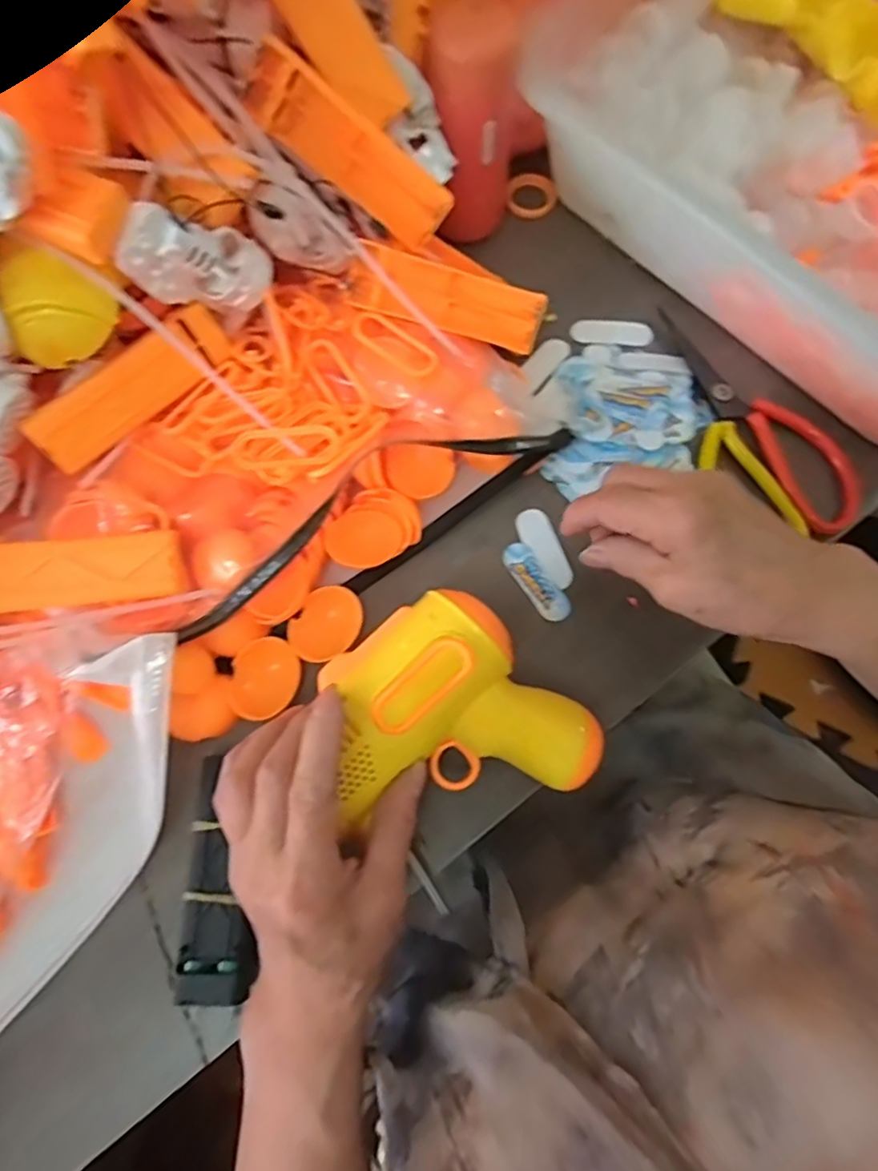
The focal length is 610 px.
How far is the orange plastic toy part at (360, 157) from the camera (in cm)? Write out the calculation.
Edges: (254, 69), (436, 232)
Physical size ≈ 12.8 cm
Apparent size = √((436 - 254)² + (232 - 69)²) = 244 px
Depth = focal length × physical size / apparent size = 610 × 12.8 / 244 = 32.0 cm
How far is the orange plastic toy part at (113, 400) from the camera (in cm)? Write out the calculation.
Edges: (41, 453), (220, 328)
Physical size ≈ 11.6 cm
Apparent size = √((220 - 41)² + (453 - 328)²) = 218 px
Depth = focal length × physical size / apparent size = 610 × 11.6 / 218 = 32.5 cm
